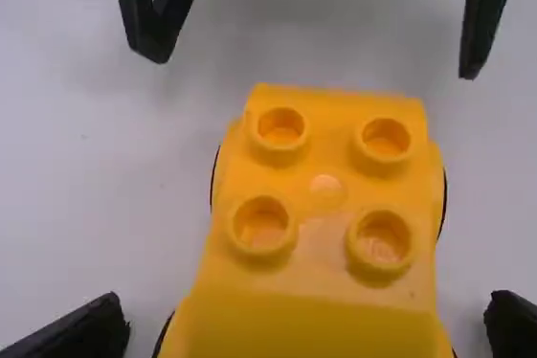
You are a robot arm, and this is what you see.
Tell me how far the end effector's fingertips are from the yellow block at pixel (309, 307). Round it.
~0.03m

